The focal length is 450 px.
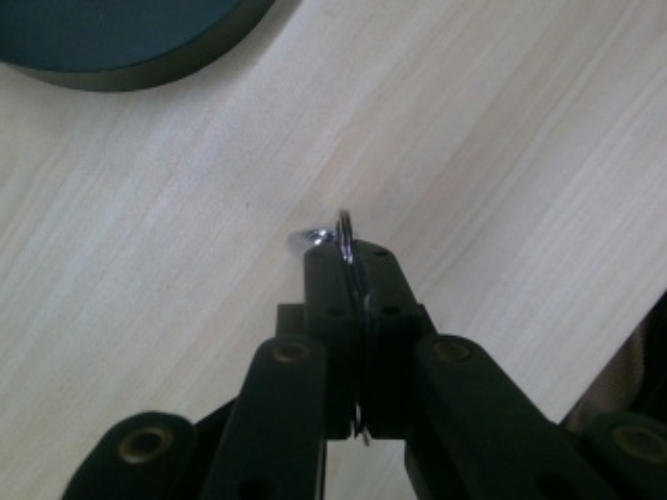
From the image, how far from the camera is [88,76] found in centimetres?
14.1

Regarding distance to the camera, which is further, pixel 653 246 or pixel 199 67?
pixel 653 246

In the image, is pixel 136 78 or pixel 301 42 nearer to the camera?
pixel 136 78

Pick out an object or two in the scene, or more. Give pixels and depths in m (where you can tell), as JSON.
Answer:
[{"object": "metal key ring", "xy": [342, 238]}, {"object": "oval black metal tray", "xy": [84, 40], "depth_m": 0.158}]

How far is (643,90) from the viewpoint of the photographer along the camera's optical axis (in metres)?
0.188

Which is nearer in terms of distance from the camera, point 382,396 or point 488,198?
point 382,396

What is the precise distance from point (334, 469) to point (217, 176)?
0.435 feet

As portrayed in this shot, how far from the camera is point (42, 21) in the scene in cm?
15.5

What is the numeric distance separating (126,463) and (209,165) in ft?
0.441

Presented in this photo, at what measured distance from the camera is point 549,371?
0.198 metres

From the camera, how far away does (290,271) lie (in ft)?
0.588

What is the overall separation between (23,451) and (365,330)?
0.571ft

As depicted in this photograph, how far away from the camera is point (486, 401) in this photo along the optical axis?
0.206 ft

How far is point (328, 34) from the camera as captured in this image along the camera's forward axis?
0.557ft

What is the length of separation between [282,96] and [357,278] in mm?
97

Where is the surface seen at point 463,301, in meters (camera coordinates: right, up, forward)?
(0.053, -0.021, 0.190)

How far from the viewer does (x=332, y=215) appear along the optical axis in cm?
17.9

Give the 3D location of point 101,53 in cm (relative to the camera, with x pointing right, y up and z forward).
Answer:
(-8.5, 7.2, 15.9)
